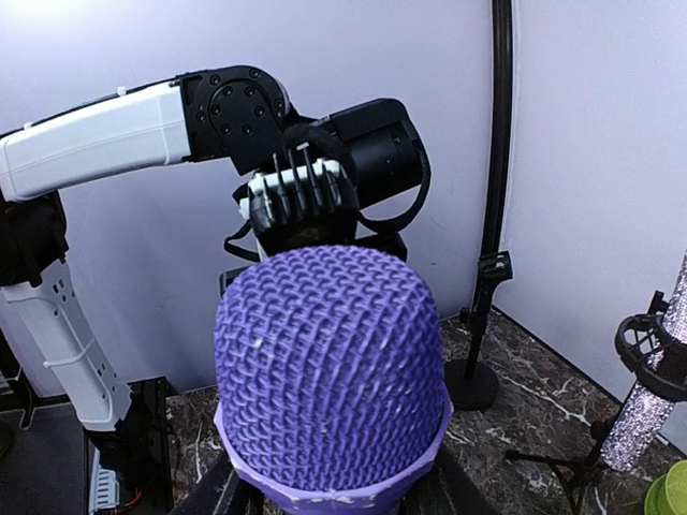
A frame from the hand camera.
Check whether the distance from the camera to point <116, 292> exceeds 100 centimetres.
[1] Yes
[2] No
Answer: 2
